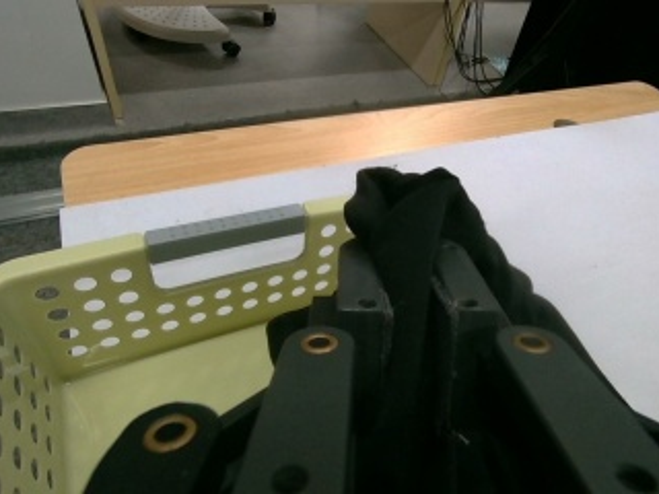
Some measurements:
the black cloth near (408,221) z distance from camera: 10.7 cm
